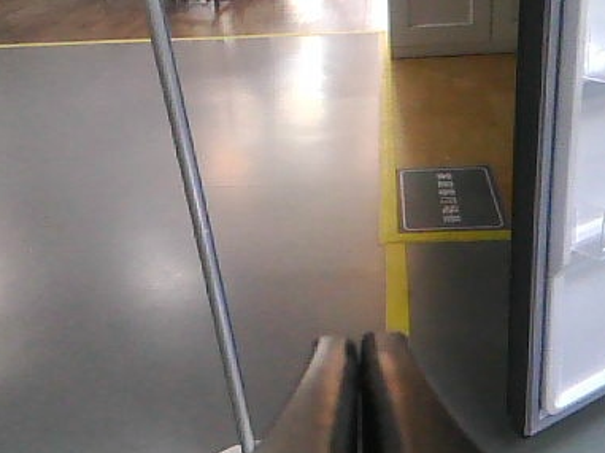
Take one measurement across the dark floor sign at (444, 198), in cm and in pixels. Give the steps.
Actual size ≈ 28.1 cm
Opposite edges: (400, 201), (497, 196)
Size in the image = sqrt((497 - 400)^2 + (201 - 196)^2) = 97 px
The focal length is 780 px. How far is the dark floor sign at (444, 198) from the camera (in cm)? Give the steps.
Distance from the camera = focal length * actual size / size in the image = 780 * 28.1 / 97 = 226.0 cm
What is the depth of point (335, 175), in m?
2.519
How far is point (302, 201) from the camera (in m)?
2.357
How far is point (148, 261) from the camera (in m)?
2.076
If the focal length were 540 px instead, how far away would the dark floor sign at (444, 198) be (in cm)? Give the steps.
Distance from the camera = focal length * actual size / size in the image = 540 * 28.1 / 97 = 156.4 cm
